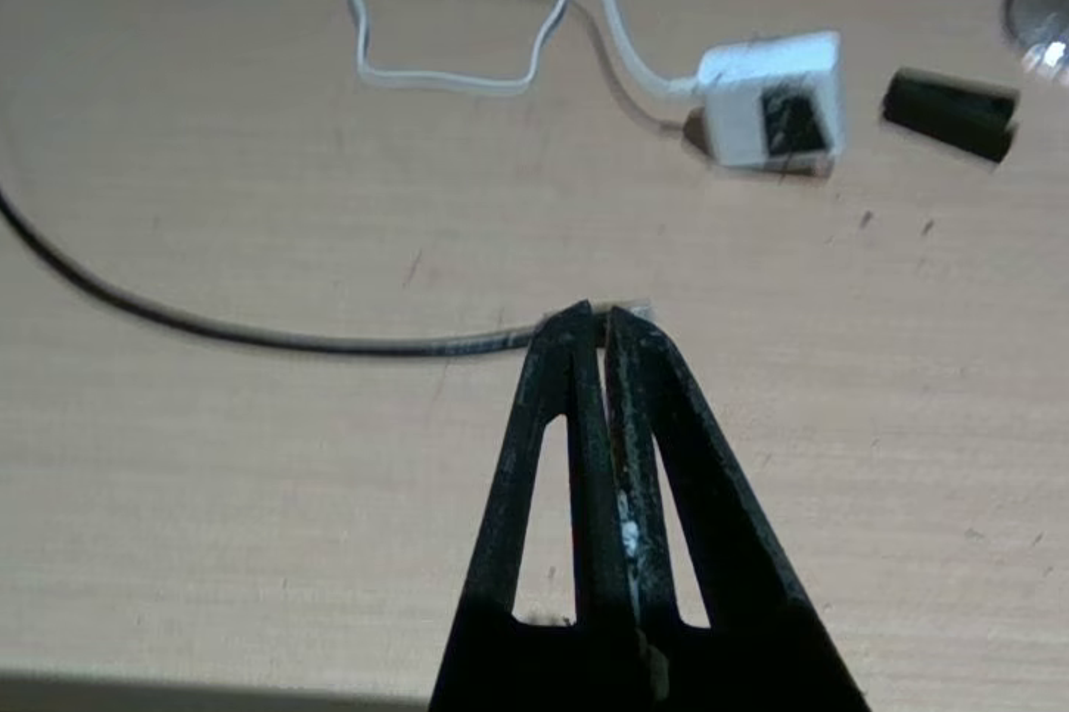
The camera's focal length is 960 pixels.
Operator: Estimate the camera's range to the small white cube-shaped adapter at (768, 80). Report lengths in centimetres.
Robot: 40 centimetres
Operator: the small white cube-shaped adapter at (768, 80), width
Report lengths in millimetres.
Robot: 56 millimetres
